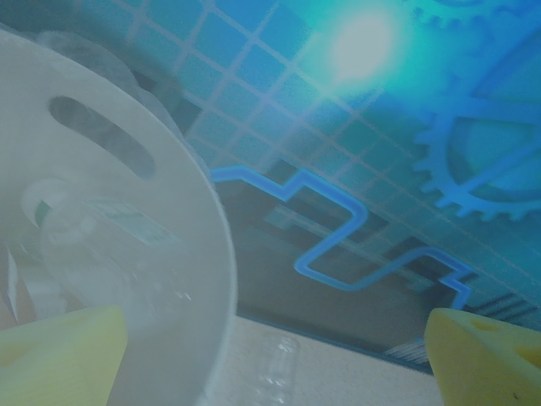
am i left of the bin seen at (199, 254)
No.
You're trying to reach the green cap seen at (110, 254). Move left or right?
Left.
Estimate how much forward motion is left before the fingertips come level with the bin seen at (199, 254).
10.8 centimeters.
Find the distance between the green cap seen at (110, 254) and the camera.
20.7 centimeters.
